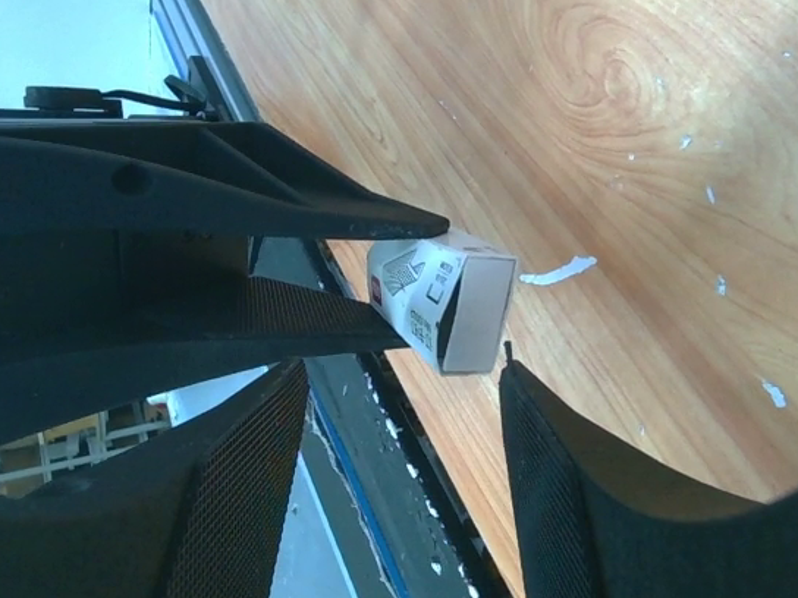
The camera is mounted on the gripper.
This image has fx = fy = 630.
what's the forward distance to the small white box at (443, 277) from the fingertips along the gripper's pointing direction
No need to be exact.
Answer: 2 centimeters
Tell me if the tool tip is pointed at the small white box at (443, 277) with no more than 3 centimeters of miss. Return a boolean.
Answer: true
